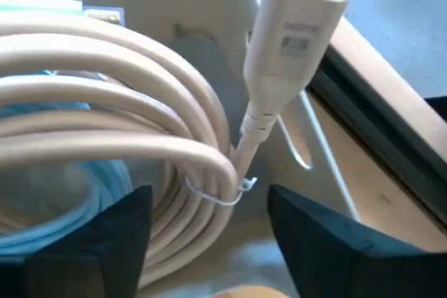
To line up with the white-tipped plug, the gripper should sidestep right.
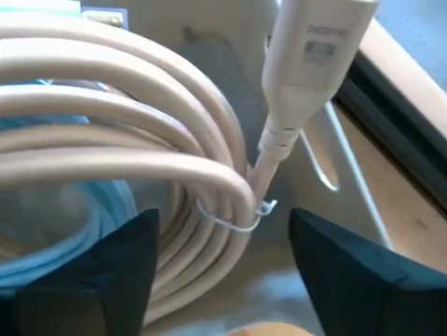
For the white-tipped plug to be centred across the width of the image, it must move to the left.
